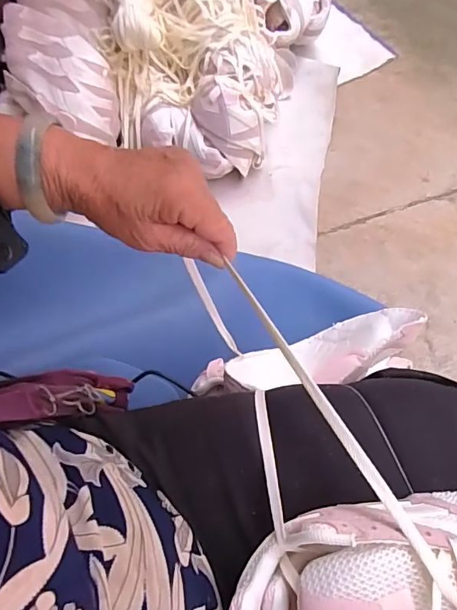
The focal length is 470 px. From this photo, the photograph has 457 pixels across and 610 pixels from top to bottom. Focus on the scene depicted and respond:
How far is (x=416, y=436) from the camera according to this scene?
12.72 inches

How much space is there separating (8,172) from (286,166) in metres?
0.891

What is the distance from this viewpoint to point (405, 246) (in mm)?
964

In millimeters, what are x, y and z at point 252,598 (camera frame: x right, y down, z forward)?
(16, 178, 267)

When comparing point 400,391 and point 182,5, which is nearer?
point 400,391

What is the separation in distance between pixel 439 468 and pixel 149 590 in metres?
0.208

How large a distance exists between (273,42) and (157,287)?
713 mm

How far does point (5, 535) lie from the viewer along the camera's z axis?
0.205 meters

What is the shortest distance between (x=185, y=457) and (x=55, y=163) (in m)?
0.210

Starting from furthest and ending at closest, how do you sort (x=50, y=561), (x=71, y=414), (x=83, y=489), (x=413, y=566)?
(x=71, y=414), (x=83, y=489), (x=413, y=566), (x=50, y=561)

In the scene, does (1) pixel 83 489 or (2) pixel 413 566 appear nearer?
(2) pixel 413 566

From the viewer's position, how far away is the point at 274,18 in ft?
3.839

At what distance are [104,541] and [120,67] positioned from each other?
0.999 metres

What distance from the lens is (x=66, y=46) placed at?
0.985 metres

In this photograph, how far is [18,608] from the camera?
19.3cm

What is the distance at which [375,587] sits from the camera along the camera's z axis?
0.245 meters

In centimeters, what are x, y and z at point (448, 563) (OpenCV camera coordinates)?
(12.9, 15.2, 24.2)

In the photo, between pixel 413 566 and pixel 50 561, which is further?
pixel 413 566

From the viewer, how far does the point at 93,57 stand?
1.008 m

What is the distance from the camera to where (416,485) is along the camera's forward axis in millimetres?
310

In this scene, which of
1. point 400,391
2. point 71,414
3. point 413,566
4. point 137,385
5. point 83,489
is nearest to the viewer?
point 413,566

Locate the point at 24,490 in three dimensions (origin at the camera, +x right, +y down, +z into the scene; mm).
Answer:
(-90, 87, 224)

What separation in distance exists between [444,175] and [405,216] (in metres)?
0.162
